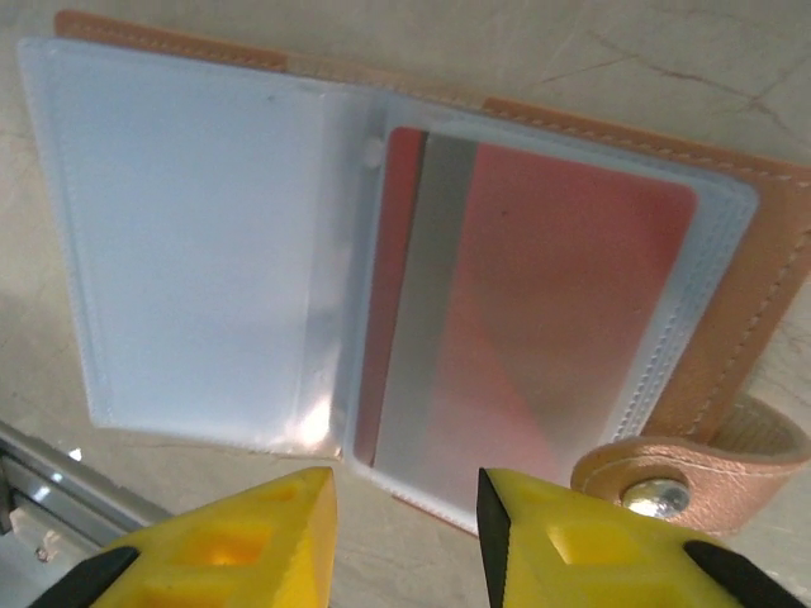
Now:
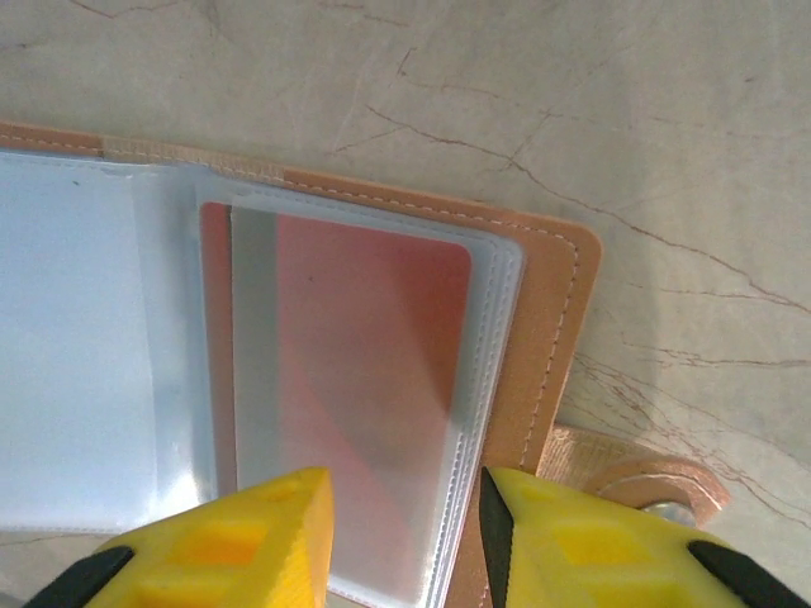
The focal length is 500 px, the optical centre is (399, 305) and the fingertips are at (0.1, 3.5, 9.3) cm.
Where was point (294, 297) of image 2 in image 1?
[481, 232]
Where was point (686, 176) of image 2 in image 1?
out of view
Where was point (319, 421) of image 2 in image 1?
[482, 362]
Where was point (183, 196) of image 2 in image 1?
[371, 120]
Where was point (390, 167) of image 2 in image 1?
[605, 102]
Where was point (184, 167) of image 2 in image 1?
[374, 89]
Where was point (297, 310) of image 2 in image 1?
[480, 246]
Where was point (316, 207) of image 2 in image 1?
[525, 137]
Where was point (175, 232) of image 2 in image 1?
[355, 156]
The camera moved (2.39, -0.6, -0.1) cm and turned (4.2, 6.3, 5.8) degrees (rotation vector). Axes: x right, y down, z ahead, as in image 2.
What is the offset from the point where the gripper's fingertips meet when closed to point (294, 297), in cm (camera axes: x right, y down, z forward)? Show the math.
In image 1: (481, 232)
Lens distortion: small
With the camera's turn undone = (481, 232) rotated by (-4.2, -6.3, -5.8) degrees = (419, 265)
Shift in x = 419 − 294 = 125 px
Pixels from centre = 419 − 399 = 20 px
Depth = (focal length × move right − pixels from centre × move ahead) ÷ shift = (500 × 2.39 − 20 × (-0.1)) ÷ 125 = (1195 − (-2)) ÷ 125 = 1197 ÷ 125 = 9.6 cm
Right of the camera = (x − centre x) × depth ÷ focal length = (294 − 399) × 9.6 ÷ 500 = -2.0 cm
Down from the camera = (y − centre y) × depth ÷ focal length = (297 − 305) × 9.6 ÷ 500 = -0.2 cm
From the fingertips = (right, down, depth) − fingertips = (-2.0, -0.2, 9.6) − (0.1, 3.5, 9.3) = (-2.1, -3.7, 0.3) cm
If I closed now, would that point be between the fingertips? no
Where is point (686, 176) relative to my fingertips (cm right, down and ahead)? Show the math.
In image 1: out of view, so can't triangulate
Estimated depth ≈ 7.9 cm
Right of the camera = (x − centre x) × depth ÷ focal length = (686 − 399) × 7.9 ÷ 500 = 4.5 cm
Down from the camera = (y − centre y) × depth ÷ focal length = (176 − 305) × 7.9 ÷ 500 = -2.0 cm
From the fingertips = (right, down, depth) − fingertips = (4.5, -2.0, 7.9) − (0.1, 3.5, 9.3) = (4.4, -5.5, -1.4) cm
If I closed now, would that point be between the fingertips? no
